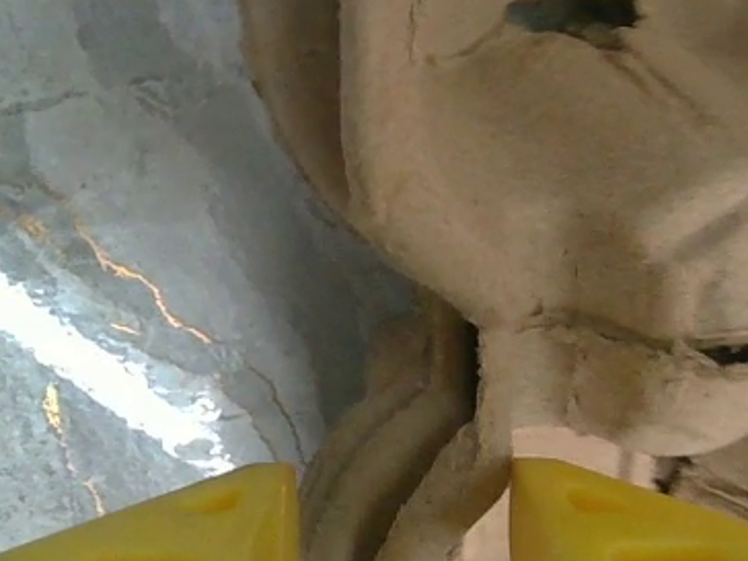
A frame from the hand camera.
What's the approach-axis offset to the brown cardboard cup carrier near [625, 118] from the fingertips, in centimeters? The brown cardboard cup carrier near [625, 118]: 1.8 centimeters.
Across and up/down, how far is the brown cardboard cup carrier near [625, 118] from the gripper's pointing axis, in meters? Move 0.025 meters right and 0.041 meters up.
